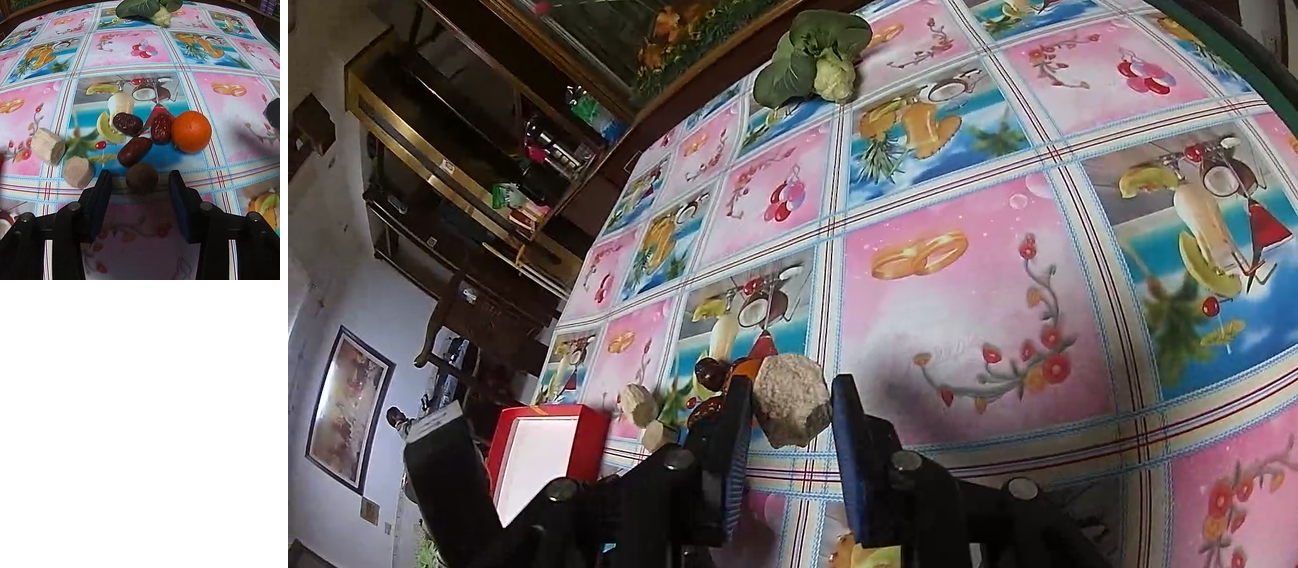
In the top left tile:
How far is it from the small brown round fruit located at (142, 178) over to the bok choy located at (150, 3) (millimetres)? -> 326 mm
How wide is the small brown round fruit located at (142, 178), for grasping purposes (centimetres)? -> 2.3 cm
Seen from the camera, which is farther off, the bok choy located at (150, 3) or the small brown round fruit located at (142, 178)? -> The bok choy
